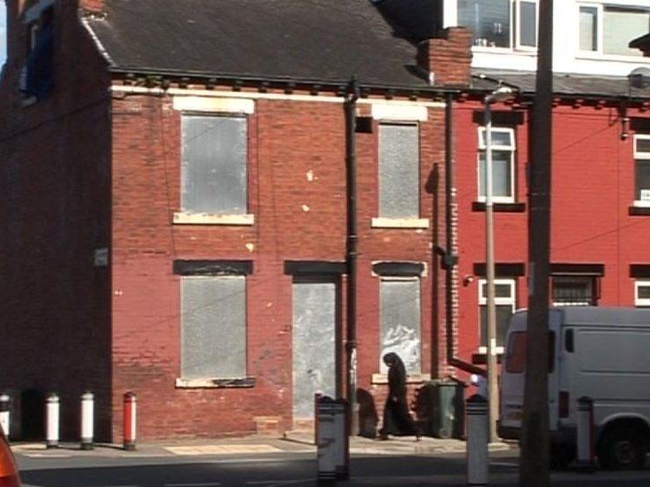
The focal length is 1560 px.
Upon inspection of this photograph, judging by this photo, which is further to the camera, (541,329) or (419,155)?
(419,155)

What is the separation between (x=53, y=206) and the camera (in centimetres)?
3258

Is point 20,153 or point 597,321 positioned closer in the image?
point 597,321

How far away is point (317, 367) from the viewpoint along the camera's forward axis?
30298 millimetres

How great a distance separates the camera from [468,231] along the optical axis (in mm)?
31318

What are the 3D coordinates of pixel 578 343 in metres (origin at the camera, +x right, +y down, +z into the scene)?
(3.70, 1.46, 22.71)

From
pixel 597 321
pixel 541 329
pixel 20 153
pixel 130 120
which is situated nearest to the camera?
pixel 541 329

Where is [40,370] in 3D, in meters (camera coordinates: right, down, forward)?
(-6.05, 2.70, 33.11)

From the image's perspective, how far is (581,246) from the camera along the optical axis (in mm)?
32013

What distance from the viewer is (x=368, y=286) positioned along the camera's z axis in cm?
3047

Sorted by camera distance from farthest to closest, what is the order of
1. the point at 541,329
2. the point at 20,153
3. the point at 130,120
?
the point at 20,153 > the point at 130,120 > the point at 541,329

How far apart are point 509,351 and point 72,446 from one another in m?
8.77

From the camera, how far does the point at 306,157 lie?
30.1 metres

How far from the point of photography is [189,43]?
30322 mm

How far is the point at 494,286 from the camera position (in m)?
30.5

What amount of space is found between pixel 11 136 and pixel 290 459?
14.0m

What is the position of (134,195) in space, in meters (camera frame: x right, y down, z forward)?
(-3.51, -0.88, 28.70)

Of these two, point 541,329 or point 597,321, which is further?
point 597,321

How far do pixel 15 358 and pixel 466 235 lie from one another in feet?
35.4

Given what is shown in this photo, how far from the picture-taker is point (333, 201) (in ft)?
99.5

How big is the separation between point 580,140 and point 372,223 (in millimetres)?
4928

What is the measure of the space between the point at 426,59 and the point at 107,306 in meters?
8.22

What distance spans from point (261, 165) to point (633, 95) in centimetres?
822
